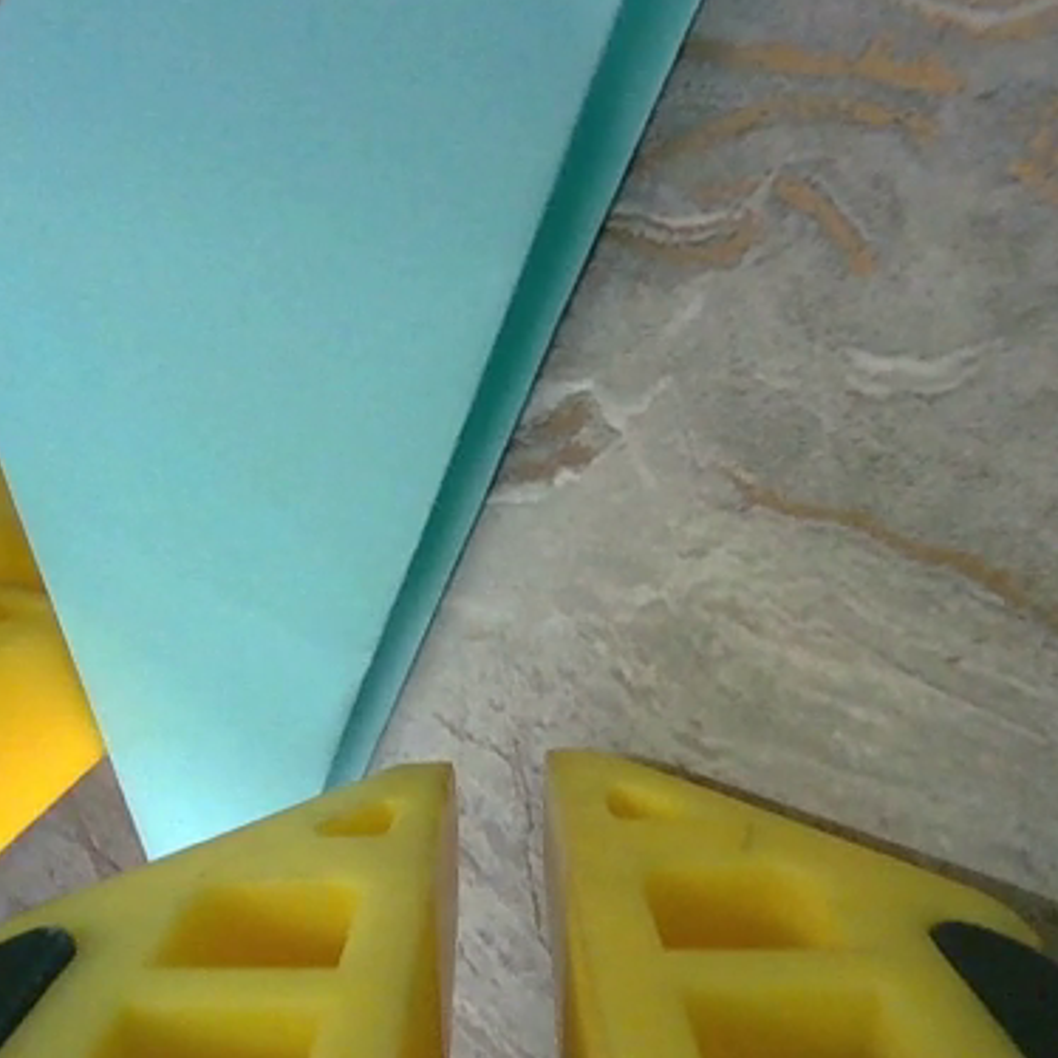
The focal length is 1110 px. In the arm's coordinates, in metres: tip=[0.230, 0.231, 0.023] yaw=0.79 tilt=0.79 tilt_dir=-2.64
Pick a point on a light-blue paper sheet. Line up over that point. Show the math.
Light-blue paper sheet: at (281, 142)
Where the gripper would land: (568, 767)
Gap right in the picture ~ -0.024 m
Gap up in the picture ~ 0.055 m
Picture right, in the arm's axes = (cos(yaw), sin(yaw)) = (cos(0.79), sin(0.79)) = (0.704, 0.710)
Picture up, in the arm's axes = (-sin(yaw), cos(yaw)) = (-0.710, 0.704)
Move = gap right * picture right + gap up * picture up = -0.024 * (0.704, 0.710) + 0.055 * (-0.710, 0.704) = (-0.056, 0.022) m
Target = tip + move = (0.230, 0.231) + (-0.056, 0.022) = (0.174, 0.253) m
Length of the move = sqrt((-0.056)**2 + 0.022**2) = 0.060 m
Lined up already (within 0.02 m)? 0.060 >= 0.02, so no
